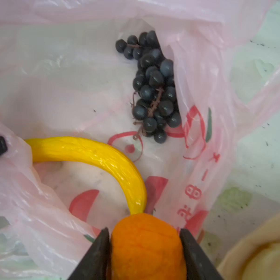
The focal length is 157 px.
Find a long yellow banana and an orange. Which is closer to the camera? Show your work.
Long yellow banana: pixel (94, 155), depth ≈ 18.9 cm
Orange: pixel (146, 252), depth ≈ 7.3 cm
Comparison: 7.3 < 18.9
Closer: orange
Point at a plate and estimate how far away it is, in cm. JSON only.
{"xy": [269, 225], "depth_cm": 13.9}
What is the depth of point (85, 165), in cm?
21.0
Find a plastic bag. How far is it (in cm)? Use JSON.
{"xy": [4, 194], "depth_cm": 14.7}
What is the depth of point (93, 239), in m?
0.135
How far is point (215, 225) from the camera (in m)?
0.197
